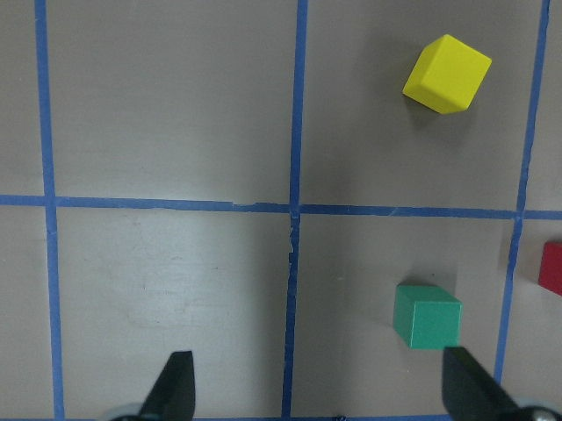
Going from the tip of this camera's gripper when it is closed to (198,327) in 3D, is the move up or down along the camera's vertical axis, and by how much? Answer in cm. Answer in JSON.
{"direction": "down", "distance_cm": 6.3}

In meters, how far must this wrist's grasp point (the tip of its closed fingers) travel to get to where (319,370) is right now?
0.307

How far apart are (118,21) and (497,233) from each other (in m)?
0.434

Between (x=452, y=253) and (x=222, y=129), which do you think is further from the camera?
(x=452, y=253)

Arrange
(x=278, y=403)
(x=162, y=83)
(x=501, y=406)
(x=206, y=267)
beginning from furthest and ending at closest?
(x=278, y=403) > (x=206, y=267) > (x=162, y=83) > (x=501, y=406)

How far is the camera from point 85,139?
38.8 centimetres

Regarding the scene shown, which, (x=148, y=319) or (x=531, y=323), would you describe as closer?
(x=148, y=319)

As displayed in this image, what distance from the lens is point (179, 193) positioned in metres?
0.403

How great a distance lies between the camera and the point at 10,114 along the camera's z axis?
37.9 cm

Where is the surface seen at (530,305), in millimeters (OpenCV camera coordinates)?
(275, 104, 452)

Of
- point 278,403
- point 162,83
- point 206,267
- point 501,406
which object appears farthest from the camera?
point 278,403

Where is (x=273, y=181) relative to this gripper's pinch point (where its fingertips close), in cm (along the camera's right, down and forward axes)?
(-2.2, -8.9, 24.8)

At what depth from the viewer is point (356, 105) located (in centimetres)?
40.3

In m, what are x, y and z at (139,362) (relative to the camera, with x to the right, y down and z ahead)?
(-0.151, 0.158, 0.426)

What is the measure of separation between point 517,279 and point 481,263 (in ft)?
0.154

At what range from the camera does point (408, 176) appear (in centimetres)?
41.8

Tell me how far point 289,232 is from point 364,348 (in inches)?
6.06

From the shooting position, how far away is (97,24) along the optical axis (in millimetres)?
374

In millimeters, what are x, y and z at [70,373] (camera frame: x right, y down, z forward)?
(-221, 168, 422)

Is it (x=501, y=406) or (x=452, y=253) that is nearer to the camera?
(x=501, y=406)

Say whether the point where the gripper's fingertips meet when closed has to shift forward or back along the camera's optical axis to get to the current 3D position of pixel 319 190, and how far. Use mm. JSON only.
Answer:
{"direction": "forward", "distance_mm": 253}

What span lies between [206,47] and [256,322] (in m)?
0.279

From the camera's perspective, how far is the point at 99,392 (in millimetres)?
428

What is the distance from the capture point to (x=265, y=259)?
420 mm

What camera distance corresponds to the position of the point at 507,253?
0.440 m

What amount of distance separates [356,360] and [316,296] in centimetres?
8.6

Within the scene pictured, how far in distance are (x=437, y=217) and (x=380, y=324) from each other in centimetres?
13.1
